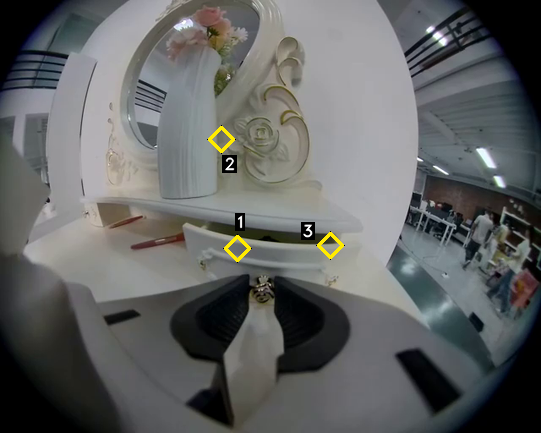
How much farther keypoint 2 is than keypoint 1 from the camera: 10.6 cm.
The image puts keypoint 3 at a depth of 10.6 cm.
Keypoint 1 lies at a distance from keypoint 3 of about 8.4 cm.
